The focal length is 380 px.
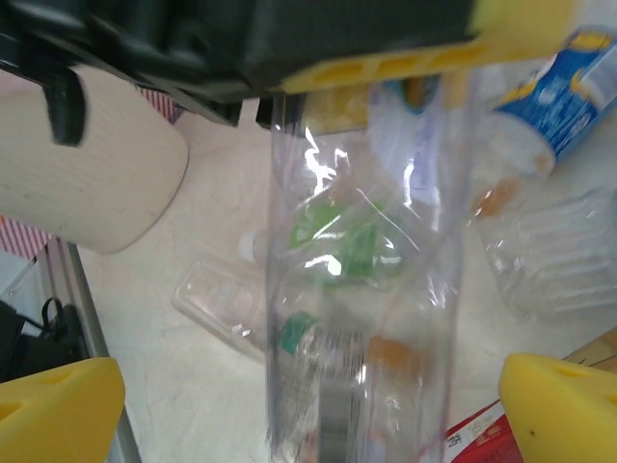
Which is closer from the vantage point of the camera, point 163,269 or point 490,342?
point 490,342

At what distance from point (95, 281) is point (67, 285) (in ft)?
0.26

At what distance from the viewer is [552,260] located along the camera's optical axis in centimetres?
24.1

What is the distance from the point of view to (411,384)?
0.24 metres

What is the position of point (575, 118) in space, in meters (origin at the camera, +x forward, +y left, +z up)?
(0.230, -0.166, 0.070)

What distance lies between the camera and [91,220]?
1.447ft

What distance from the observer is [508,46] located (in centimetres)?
6.9

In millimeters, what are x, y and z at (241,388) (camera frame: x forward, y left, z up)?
(316, 52, -130)

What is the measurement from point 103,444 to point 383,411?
0.648 feet

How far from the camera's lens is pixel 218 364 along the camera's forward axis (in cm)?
34.1

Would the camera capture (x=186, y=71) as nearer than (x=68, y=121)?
Yes

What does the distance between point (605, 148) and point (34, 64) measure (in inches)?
12.58

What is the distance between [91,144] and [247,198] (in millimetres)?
170

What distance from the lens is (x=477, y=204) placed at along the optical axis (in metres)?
0.28

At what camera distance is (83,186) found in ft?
1.33

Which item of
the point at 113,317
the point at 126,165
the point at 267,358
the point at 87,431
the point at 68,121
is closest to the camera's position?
the point at 87,431

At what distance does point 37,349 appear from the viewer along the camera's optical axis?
0.41 meters
